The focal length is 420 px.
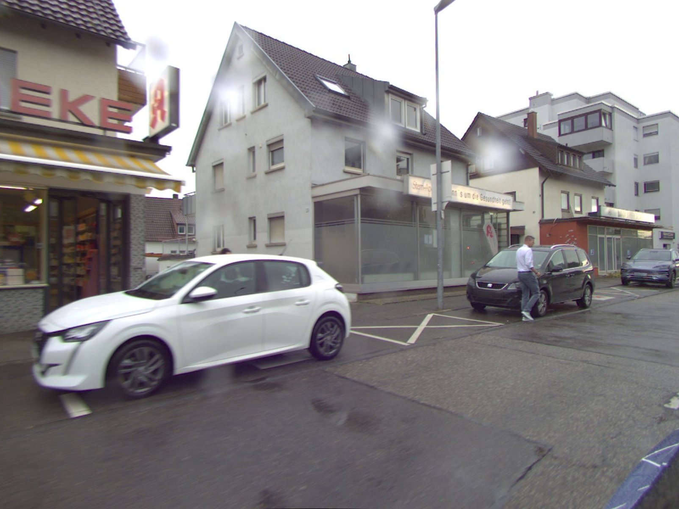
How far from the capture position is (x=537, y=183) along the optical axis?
26003 millimetres

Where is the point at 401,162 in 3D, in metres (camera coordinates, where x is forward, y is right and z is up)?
(19.24, 2.77, 4.01)

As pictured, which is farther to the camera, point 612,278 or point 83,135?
point 612,278

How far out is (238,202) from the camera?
57.1 feet

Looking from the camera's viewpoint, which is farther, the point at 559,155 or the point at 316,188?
the point at 559,155

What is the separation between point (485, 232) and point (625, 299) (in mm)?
5211

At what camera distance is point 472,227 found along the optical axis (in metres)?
18.9

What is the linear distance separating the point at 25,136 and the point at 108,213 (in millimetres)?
2031

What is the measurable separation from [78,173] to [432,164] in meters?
8.68

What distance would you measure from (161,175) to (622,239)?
98.7 ft

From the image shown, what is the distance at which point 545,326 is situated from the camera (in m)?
8.77

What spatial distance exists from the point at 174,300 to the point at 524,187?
26.1 metres

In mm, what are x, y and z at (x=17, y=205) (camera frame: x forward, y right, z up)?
(12545, -10017, 1458)

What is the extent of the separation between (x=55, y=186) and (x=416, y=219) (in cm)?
1034

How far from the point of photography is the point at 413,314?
982cm

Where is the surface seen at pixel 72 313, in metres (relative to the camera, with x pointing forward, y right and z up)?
(4.21, -2.75, -0.58)

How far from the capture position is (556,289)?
423 inches

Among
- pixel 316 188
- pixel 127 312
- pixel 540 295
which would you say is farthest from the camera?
pixel 316 188

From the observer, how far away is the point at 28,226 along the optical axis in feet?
46.0

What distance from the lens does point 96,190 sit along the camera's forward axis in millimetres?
7809

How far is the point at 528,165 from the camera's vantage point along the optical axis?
26367 mm

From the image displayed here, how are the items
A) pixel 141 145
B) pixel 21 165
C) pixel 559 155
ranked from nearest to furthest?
pixel 21 165 → pixel 141 145 → pixel 559 155

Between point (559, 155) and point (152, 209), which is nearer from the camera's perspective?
point (559, 155)
